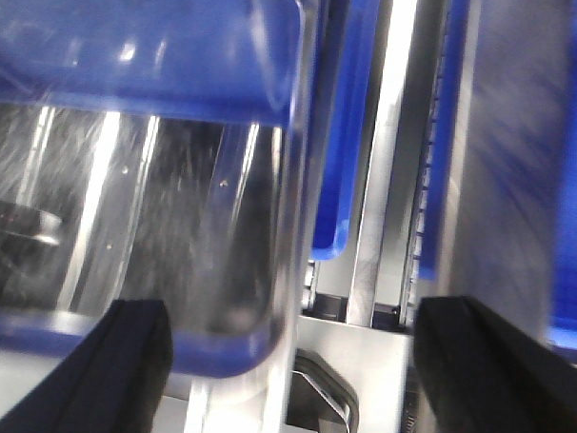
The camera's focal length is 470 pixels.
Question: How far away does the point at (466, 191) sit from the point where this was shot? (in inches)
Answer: Somewhere near 8.4 inches.

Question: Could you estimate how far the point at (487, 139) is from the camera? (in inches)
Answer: I'd say 8.4 inches.

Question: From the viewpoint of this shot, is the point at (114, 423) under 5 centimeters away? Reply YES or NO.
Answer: NO

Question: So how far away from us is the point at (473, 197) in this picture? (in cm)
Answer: Depth: 21.1 centimeters.

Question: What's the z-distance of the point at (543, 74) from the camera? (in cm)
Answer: About 20.9 centimeters.

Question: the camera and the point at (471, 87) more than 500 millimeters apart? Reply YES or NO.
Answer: NO

